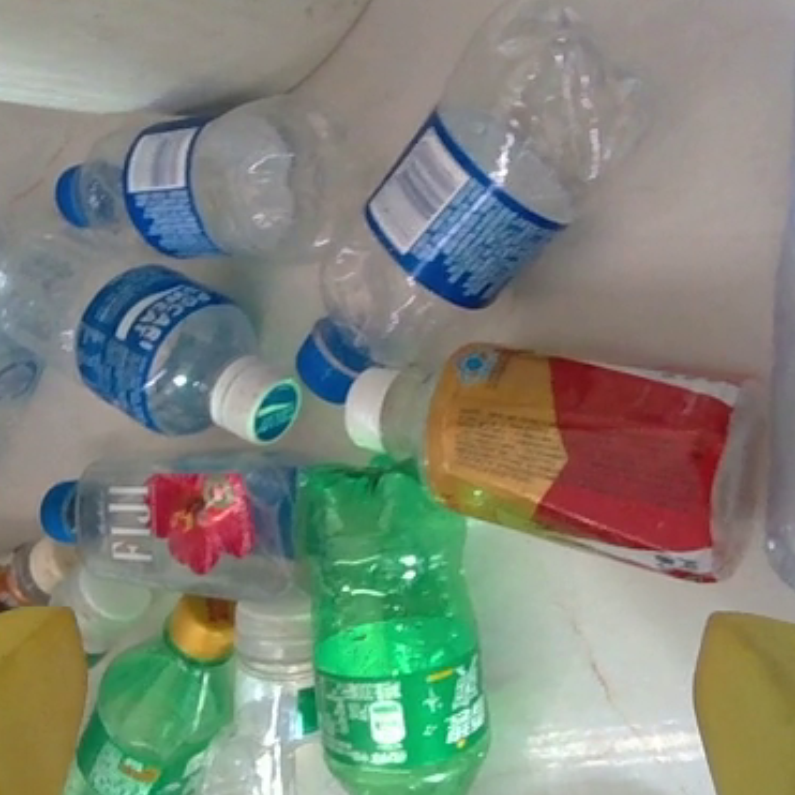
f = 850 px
In a Cartesian frame with y pointing up over the image, would subtracting the y of the green bottle located at (395, 661) from the y of the red-labelled bottle located at (598, 461) give a negative or positive number?
Positive
If the picture were gradually cropped from its right side, which of the red-labelled bottle located at (598, 461) or the green bottle located at (395, 661) would survive longer?
The green bottle
If y counts upward from the bottom of the image, does max(y of the red-labelled bottle located at (598, 461), y of the green bottle located at (395, 661)) equal the y of the red-labelled bottle located at (598, 461)?
Yes
Shifting the gripper to the camera's right: is that moving closer to the red-labelled bottle located at (598, 461)?
Yes
